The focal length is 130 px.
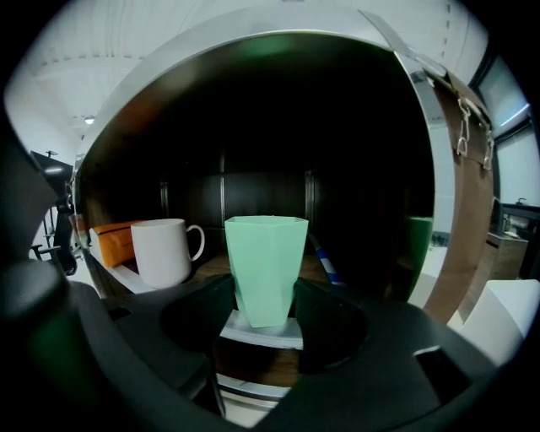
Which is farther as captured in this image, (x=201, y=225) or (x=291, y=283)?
(x=201, y=225)

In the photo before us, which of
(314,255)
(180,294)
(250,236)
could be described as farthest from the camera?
(314,255)

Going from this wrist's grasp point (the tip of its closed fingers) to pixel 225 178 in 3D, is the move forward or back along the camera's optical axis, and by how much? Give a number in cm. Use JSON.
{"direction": "forward", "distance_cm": 40.0}

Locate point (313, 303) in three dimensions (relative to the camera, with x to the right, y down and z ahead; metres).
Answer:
(0.029, 0.056, 0.069)

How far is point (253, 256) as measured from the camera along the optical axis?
8.5 centimetres

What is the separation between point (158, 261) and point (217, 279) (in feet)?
0.392

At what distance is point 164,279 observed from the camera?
0.437 ft

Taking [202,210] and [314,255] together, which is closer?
[314,255]

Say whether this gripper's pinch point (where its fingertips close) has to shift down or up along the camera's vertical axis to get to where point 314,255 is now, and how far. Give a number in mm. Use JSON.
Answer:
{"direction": "down", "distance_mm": 40}

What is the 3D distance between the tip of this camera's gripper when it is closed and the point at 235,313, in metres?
0.070

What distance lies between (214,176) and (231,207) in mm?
154

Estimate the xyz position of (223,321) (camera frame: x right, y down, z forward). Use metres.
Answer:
(-0.032, 0.076, 0.072)

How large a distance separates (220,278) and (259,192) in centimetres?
42.9

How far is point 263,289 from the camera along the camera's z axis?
0.090 metres

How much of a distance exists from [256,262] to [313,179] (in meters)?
0.426

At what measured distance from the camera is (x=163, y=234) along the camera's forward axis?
0.135 m

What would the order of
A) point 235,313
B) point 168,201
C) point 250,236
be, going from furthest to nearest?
1. point 168,201
2. point 235,313
3. point 250,236

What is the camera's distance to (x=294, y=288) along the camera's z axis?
9.5 cm

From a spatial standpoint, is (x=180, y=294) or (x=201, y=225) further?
(x=201, y=225)

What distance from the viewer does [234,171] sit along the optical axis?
49.7cm

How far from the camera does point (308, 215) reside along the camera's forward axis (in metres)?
0.468

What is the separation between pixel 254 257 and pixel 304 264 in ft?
0.627

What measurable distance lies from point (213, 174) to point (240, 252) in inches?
20.54

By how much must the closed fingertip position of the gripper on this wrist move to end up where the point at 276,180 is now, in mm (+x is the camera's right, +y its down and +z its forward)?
(39, -188, 371)

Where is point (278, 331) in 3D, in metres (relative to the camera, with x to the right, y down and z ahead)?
(0.010, 0.110, 0.096)

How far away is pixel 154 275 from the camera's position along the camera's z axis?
12.9cm

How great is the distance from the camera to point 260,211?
499mm
